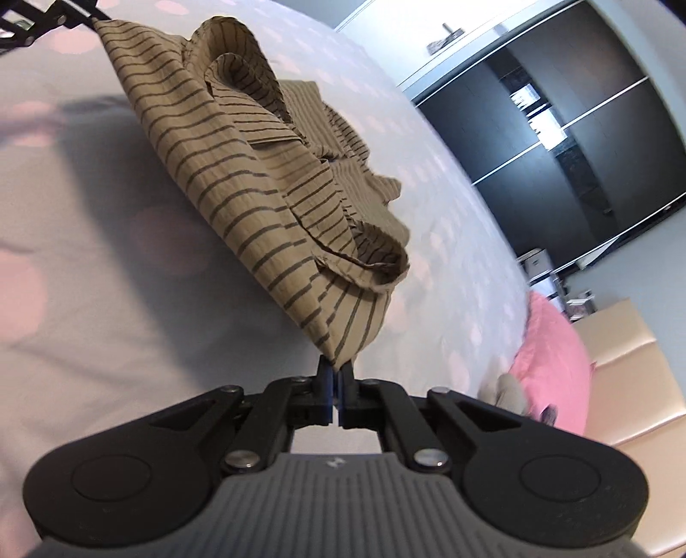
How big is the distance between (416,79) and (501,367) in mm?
2188

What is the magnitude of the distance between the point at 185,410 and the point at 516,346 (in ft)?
2.840

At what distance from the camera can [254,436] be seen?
6.5 centimetres

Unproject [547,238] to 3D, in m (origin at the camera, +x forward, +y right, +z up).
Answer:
(1.972, 1.469, 0.389)

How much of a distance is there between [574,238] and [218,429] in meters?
2.512

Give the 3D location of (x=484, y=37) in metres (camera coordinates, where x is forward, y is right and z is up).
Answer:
(1.574, 0.992, 1.800)

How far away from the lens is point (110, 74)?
201 millimetres

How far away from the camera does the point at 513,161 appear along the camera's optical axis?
6.278 ft

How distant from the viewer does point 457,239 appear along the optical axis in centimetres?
71.6

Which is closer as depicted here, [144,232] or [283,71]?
[144,232]

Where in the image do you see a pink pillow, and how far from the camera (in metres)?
(553, 365), 0.733 metres

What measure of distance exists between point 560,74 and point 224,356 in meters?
2.543

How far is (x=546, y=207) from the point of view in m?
1.908

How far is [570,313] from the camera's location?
4.791 feet

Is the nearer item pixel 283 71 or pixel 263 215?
pixel 263 215

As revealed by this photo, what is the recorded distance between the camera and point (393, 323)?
1.223ft

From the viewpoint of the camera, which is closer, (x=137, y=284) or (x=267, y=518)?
(x=267, y=518)

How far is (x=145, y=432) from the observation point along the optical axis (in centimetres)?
6.1
